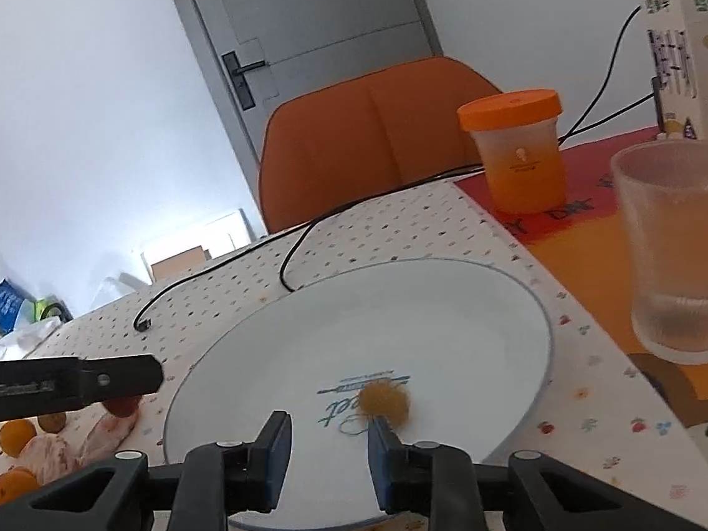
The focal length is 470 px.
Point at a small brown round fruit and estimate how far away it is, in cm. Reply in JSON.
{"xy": [384, 397], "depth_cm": 23.5}
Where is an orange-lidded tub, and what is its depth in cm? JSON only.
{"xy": [516, 149], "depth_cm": 38.0}
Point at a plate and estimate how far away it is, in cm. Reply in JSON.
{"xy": [470, 324], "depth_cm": 26.2}
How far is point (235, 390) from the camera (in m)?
0.281
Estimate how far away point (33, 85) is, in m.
1.464
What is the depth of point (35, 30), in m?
1.360
